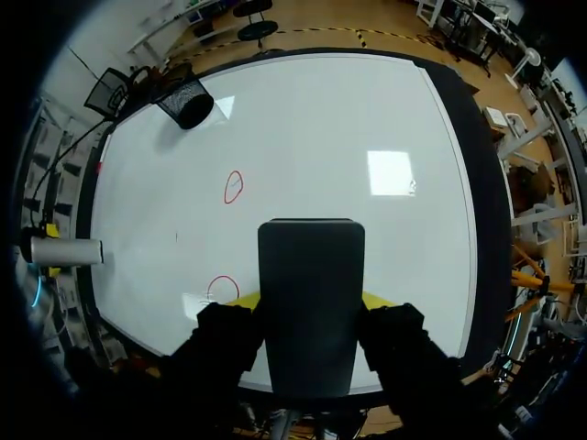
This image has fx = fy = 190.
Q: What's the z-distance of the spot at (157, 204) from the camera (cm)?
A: Somewhere near 26.0 cm.
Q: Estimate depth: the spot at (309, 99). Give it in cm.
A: Approximately 25.9 cm.
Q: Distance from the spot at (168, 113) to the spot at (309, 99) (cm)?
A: The distance is about 23.9 cm.
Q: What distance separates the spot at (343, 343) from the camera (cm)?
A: Close to 8.7 cm.
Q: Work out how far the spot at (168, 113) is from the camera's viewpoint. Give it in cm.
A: It's roughly 22.3 cm from the lens.
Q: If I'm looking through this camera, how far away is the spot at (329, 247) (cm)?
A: It's about 8.8 cm away.
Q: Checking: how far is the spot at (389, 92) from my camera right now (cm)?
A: Roughly 25.0 cm from the viewpoint.
